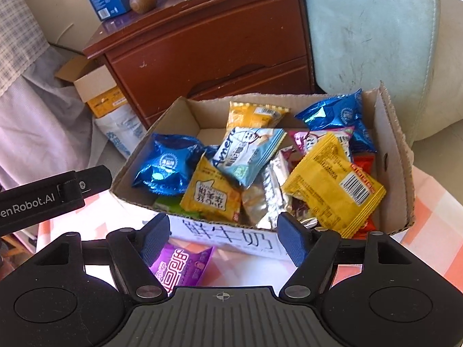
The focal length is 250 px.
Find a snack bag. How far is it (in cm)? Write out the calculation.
Location: (243, 114)
Opposite edges: (228, 117), (279, 121)
Span in pixels = sqrt((279 - 228)^2 + (121 - 117)^2) = 51 px
Actual span: about 6.7 cm
Distance = focal length * actual span / span in pixels = 250 * 6.7 / 51 = 32.8 cm
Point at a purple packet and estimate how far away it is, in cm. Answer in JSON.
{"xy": [177, 266], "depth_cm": 22.5}
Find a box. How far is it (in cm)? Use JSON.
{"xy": [203, 120], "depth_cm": 39.3}
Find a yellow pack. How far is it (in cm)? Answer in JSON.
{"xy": [339, 194], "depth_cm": 19.3}
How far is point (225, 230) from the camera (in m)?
0.210
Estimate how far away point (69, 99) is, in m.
0.580
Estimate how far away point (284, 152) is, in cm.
24.2
